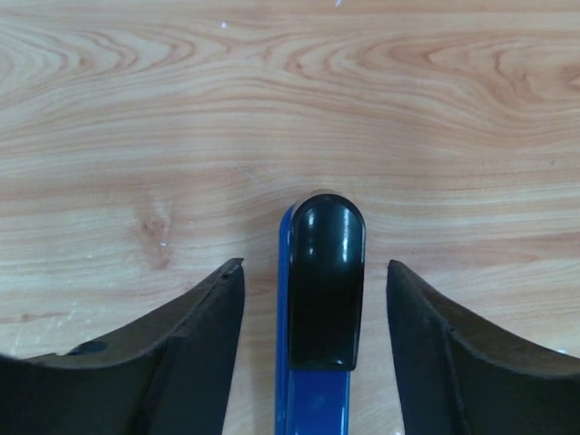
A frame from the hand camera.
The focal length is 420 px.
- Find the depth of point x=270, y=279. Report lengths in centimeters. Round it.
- 21cm.
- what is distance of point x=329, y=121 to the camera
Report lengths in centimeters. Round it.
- 22cm.
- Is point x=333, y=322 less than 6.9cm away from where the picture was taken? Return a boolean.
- False
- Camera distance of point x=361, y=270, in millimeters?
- 146mm.
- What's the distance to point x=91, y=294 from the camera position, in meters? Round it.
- 0.20m.
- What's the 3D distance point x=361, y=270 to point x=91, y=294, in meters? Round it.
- 0.13m.
